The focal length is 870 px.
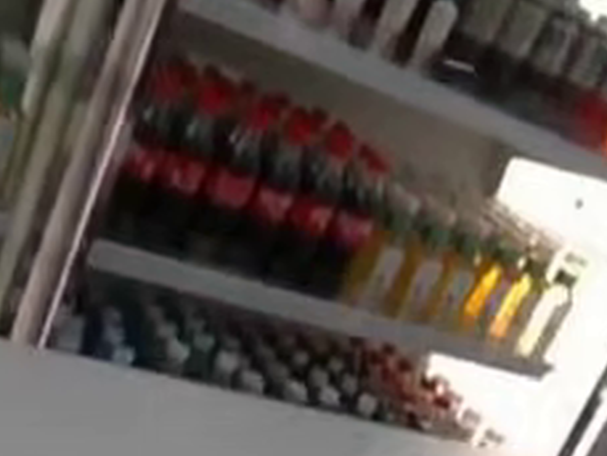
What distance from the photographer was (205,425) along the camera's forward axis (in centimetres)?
62.1

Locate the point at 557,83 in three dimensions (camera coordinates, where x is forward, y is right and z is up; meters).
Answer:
(1.485, 0.402, 0.229)

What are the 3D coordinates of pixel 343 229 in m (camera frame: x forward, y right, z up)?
(1.345, 0.055, -0.004)

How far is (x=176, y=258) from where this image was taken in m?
1.227

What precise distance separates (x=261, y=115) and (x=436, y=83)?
0.935 feet

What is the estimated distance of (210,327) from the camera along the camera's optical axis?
4.856 feet

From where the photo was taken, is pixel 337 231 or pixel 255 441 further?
pixel 337 231

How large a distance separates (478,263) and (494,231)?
0.214 feet

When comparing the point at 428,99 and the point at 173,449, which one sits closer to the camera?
the point at 173,449

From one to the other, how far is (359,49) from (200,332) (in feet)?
1.639

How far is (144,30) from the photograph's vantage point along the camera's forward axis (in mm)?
989

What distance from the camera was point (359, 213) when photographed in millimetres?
1345

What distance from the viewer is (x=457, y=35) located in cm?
138.3

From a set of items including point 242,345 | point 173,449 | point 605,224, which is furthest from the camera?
point 605,224

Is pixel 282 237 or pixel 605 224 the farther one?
pixel 605 224

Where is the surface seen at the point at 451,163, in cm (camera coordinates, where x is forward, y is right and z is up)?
(185.0, 29.4, 12.9)

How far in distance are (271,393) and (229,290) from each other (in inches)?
8.97

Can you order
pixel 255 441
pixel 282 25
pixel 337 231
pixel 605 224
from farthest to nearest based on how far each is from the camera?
pixel 605 224, pixel 337 231, pixel 282 25, pixel 255 441

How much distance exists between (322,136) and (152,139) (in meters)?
0.296

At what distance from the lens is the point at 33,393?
552 millimetres

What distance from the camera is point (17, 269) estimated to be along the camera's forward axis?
106.5 cm

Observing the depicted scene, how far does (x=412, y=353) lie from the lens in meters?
1.760

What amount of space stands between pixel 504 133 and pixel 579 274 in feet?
1.017
